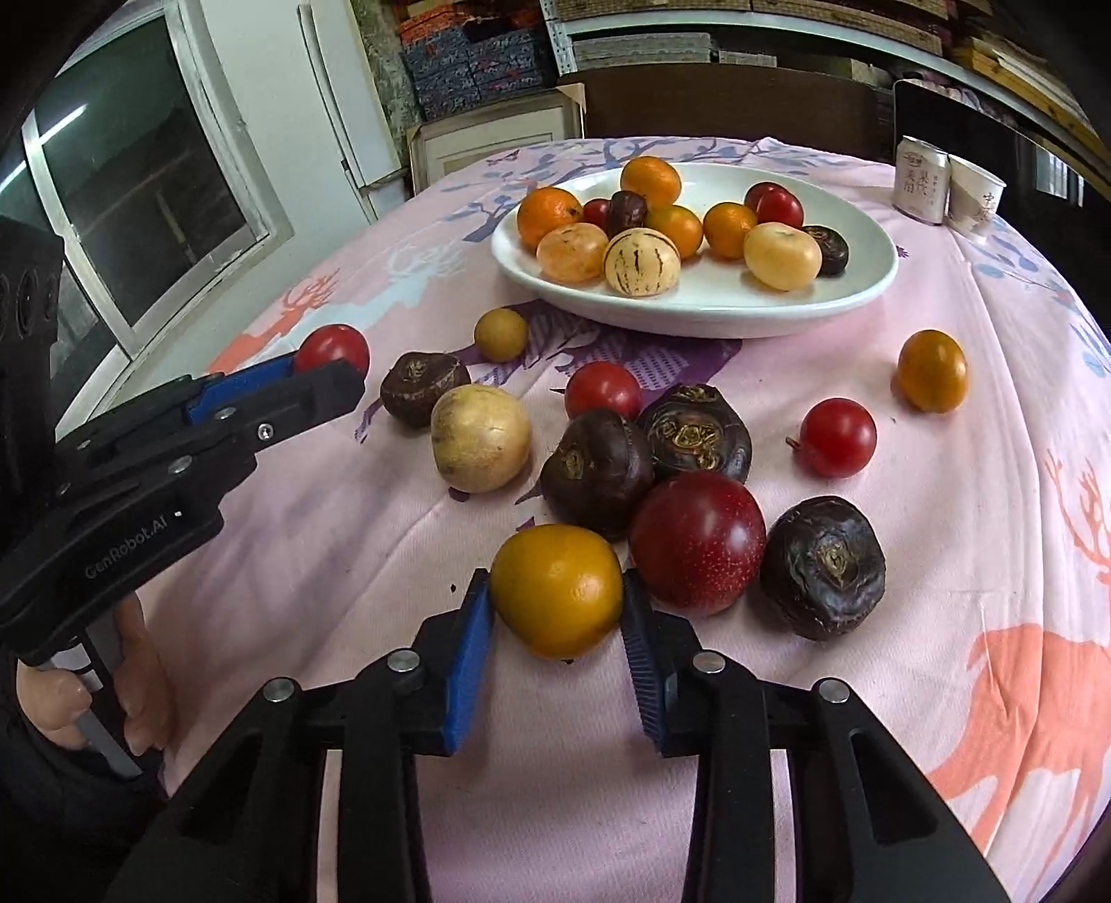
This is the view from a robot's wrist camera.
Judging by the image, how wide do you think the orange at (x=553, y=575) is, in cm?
Roughly 3.5 cm
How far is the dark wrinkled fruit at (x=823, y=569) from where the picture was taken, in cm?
Roughly 9.6 cm
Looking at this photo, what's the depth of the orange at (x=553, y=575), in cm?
Roughly 10.2 cm
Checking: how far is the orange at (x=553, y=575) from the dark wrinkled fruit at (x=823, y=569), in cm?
Roughly 7.2 cm
